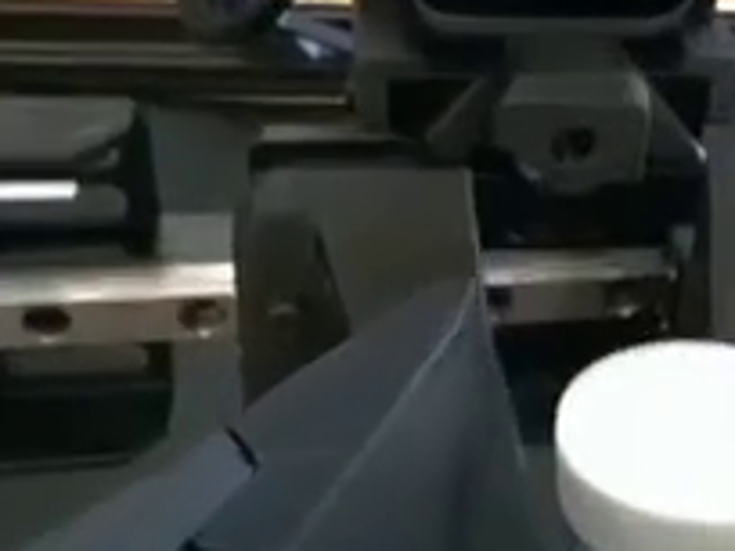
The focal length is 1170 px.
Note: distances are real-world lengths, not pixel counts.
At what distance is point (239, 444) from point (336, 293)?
7.0 cm

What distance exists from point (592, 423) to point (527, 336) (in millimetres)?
80

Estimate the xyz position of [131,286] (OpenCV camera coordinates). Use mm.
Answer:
(-31, 1, 173)

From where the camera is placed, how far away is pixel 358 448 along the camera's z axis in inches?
2.98

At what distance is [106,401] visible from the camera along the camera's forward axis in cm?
19.3

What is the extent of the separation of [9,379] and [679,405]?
119mm

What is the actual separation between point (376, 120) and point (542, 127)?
2.7cm

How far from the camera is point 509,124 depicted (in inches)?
6.35

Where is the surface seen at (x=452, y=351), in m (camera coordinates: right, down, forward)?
(0.007, 0.006, 0.092)

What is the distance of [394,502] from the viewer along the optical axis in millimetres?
81

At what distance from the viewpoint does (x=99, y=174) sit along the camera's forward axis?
0.549 feet

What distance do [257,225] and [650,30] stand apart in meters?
0.066

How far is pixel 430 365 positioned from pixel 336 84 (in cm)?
56.4

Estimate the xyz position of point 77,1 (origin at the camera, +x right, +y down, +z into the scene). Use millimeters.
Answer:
(-157, -155, 691)

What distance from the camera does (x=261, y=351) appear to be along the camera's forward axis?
6.24 inches

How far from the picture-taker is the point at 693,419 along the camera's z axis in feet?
0.326

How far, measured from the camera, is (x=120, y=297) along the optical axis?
0.172m

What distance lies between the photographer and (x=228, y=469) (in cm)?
7.4
